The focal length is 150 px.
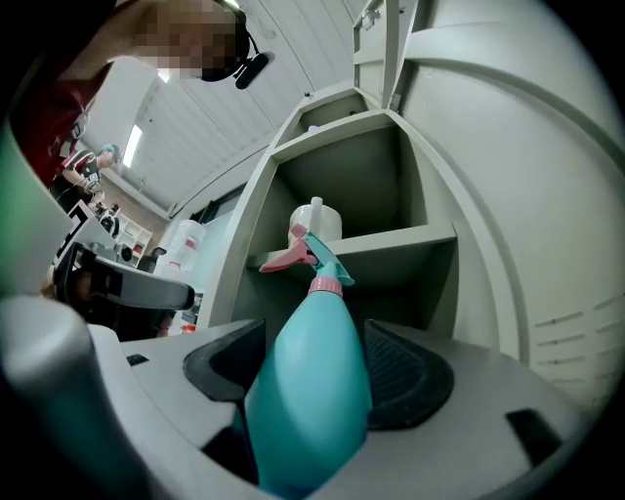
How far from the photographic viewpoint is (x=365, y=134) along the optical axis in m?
0.239

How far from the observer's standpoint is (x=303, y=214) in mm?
238

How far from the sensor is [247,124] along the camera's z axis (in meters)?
1.700

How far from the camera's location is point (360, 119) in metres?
0.206

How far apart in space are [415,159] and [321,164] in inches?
7.64

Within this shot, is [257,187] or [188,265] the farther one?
[188,265]

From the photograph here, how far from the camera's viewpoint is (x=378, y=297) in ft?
1.319

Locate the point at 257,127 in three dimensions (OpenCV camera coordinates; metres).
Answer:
(-0.840, -1.812, 1.755)

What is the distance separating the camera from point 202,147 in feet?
6.371

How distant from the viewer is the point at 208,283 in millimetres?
159

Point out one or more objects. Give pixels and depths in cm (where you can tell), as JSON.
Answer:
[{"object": "teal spray bottle", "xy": [311, 386]}, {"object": "open locker", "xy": [430, 186], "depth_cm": 16.6}]

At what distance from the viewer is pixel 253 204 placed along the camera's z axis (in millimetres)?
221

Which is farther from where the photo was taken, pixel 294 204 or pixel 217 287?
pixel 294 204

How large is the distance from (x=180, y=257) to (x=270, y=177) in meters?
1.325

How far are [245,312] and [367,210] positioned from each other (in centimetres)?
42.6

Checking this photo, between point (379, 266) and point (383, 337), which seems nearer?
point (383, 337)

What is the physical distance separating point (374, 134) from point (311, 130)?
0.310 metres

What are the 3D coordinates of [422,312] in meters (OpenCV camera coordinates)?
(0.235, 0.138, 0.261)
